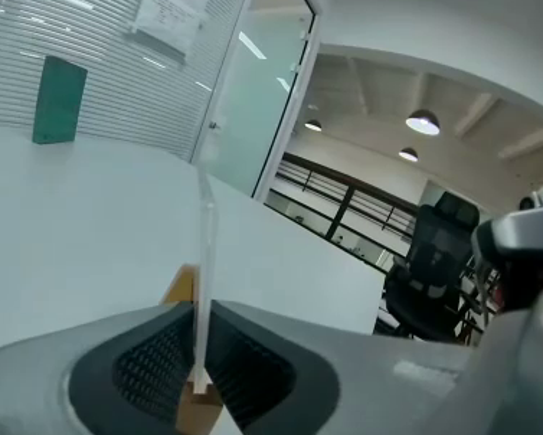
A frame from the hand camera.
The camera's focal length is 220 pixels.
how much behind the spot at pixel (46,304) is the spot at pixel (283,221)
Report lengths in mm. Answer: 534 millimetres
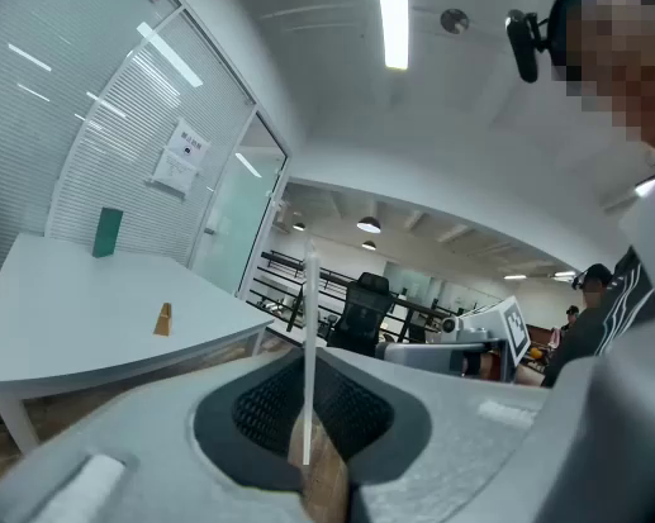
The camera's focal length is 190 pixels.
how much behind the spot at pixel (191,100) is the spot at pixel (364,86)
Report lengths in mm. Answer: 1177 millimetres
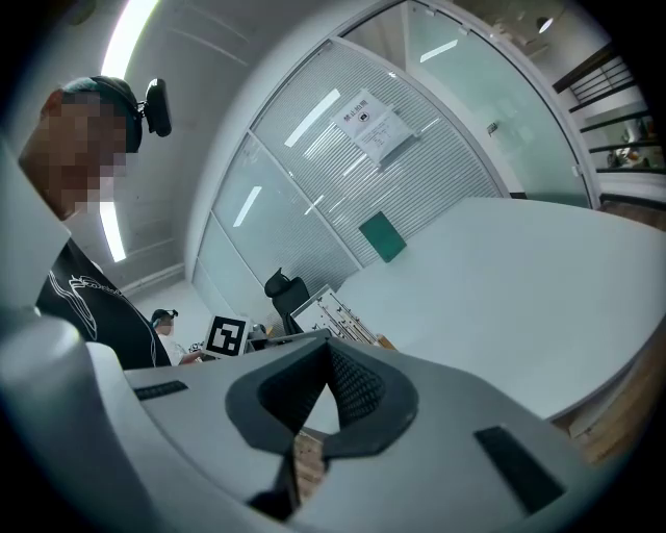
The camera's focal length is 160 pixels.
how much behind the card at (336,309) is the spot at pixel (201,306)
Report lengths in mm. Answer: 2475 millimetres
